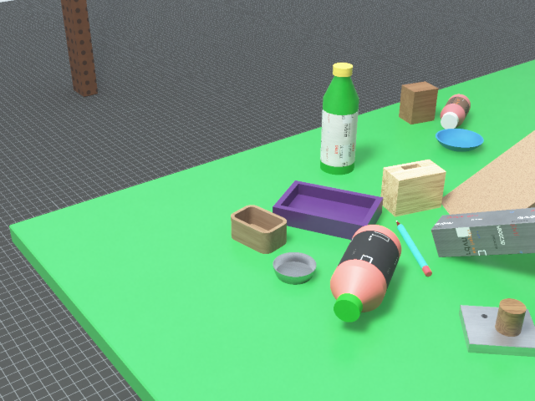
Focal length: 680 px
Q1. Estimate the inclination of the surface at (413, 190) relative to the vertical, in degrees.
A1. 0 deg

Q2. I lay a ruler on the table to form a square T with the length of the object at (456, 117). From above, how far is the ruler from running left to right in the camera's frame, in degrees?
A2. 25 deg

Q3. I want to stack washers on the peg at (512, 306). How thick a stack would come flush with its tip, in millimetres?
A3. 31 millimeters

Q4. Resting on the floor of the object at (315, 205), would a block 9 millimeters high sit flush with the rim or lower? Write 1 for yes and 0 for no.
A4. 1

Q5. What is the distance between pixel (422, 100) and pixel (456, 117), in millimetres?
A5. 74 millimeters

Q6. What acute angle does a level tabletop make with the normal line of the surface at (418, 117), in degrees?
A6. 0 deg

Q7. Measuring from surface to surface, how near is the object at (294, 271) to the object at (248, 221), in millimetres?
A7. 29 millimeters

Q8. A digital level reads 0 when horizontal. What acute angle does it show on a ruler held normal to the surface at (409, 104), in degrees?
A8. 1 deg

